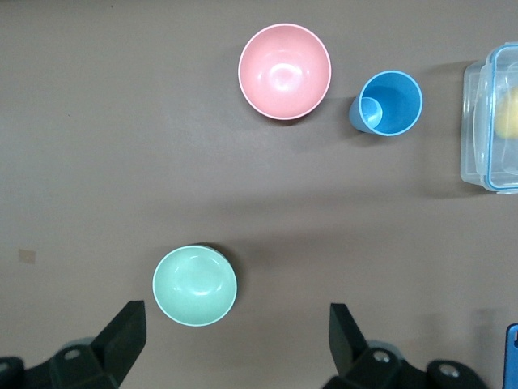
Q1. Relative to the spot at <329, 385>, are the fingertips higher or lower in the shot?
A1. Higher

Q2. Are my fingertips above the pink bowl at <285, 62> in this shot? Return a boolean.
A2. False

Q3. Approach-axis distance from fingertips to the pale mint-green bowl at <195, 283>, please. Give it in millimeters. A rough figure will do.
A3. 367 millimeters

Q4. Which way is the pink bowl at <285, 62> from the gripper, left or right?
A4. Right

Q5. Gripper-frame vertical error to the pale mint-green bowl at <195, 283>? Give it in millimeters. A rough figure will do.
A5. Down by 135 millimeters

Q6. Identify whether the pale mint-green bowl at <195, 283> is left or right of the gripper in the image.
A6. Left

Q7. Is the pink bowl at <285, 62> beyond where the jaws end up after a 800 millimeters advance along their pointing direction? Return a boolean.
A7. False

